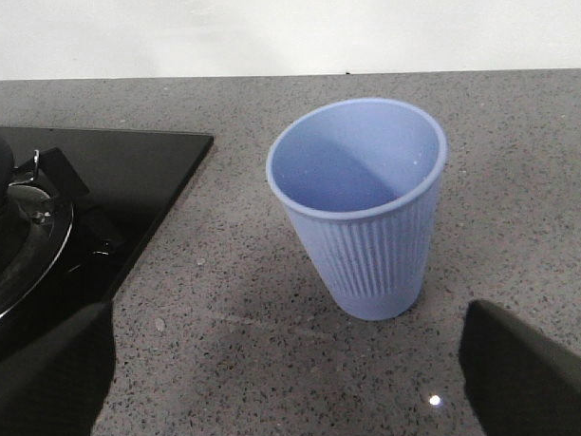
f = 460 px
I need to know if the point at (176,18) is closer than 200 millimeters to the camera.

nope

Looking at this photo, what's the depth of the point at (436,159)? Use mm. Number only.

203

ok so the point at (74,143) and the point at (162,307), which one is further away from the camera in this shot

point at (74,143)

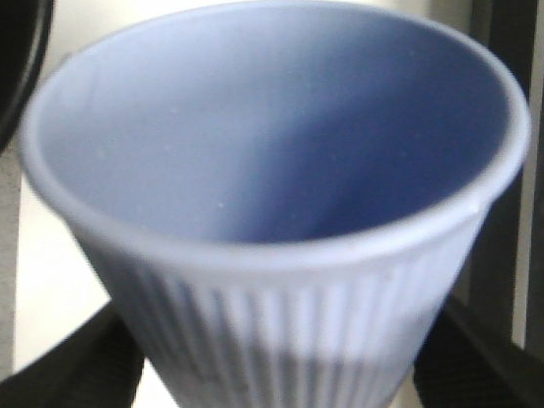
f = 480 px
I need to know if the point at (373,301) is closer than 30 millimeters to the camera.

nope

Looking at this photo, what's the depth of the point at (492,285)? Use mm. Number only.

258

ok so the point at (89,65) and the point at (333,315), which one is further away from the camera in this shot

point at (89,65)

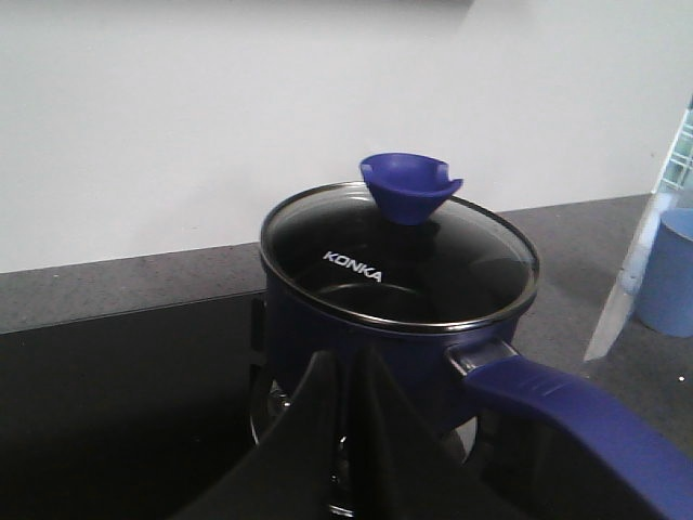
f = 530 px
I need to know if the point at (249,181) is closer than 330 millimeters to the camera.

nope

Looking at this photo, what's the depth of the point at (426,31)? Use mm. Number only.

551

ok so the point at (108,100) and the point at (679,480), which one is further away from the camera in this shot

point at (108,100)

